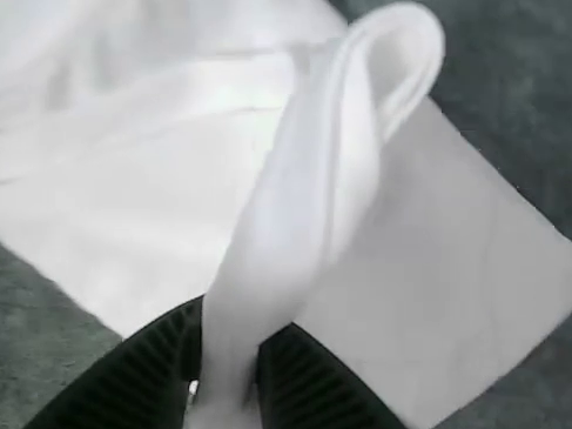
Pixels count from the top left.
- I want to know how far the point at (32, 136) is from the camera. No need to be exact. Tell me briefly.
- Approximately 16 cm.
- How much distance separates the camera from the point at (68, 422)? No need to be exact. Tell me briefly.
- 8 cm from the camera.
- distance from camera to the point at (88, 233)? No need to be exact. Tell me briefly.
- Maybe 16 cm.
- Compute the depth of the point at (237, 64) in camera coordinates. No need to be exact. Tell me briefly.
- Close to 15 cm.
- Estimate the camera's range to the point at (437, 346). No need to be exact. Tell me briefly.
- Looks like 18 cm.
